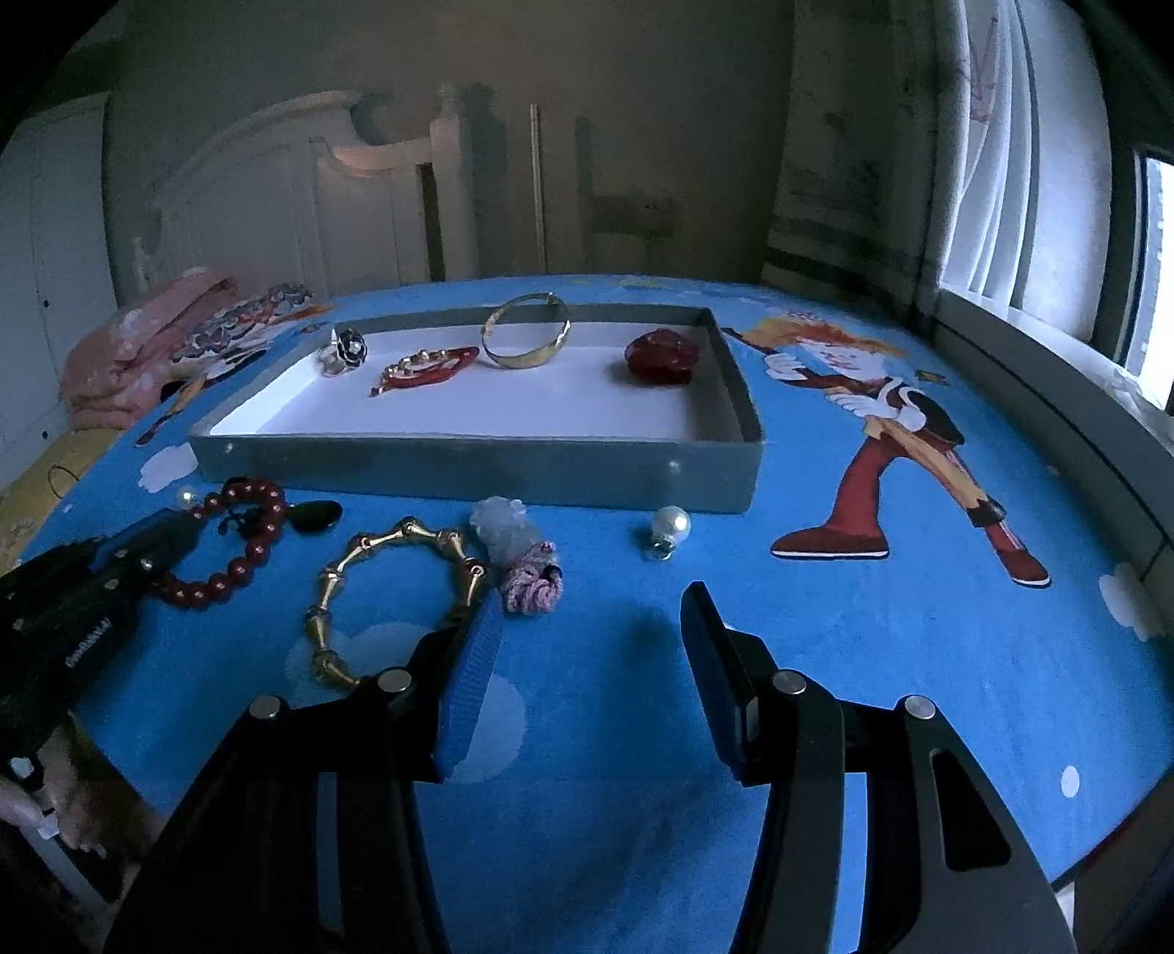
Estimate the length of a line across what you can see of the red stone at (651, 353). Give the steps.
True size ≈ 4.0 cm
Endpoints: (628, 345), (693, 368)
Size in pixels = √((693 - 628)² + (368 - 345)²) = 69 px
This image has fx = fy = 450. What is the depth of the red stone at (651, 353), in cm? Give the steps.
Distance = focal length · true size / size in pixels = 450 · 4.0 / 69 = 26.1 cm
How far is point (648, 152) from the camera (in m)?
0.760
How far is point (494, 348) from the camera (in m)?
0.308
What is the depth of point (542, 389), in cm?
25.4
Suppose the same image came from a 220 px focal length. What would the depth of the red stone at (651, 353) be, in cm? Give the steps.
Distance = focal length · true size / size in pixels = 220 · 4.0 / 69 = 12.8 cm
